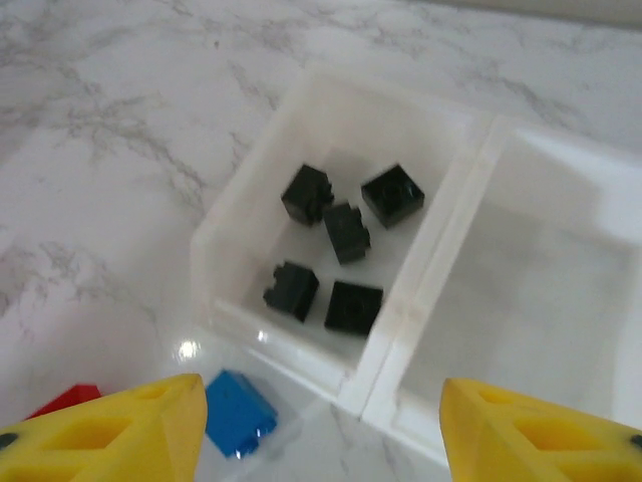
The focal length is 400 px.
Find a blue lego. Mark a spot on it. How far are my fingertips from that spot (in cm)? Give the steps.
Where the fingertips would meet: pixel (323, 396), depth ≈ 9.3 cm
Blue lego: pixel (242, 417), depth ≈ 22.5 cm
Forward = object depth − fingertip depth = 22.5 − 9.3 = 13.2 cm
Right of the fingertips ≈ -4.6 cm
Down from the fingertips ≈ 6.3 cm
Total distance = √(forward² + right² + down²) = √(13.2² + (-4.6)² + 6.3²) = 15.3 cm
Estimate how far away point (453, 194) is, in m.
0.205
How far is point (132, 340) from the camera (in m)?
0.285
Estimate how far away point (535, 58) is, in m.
0.323
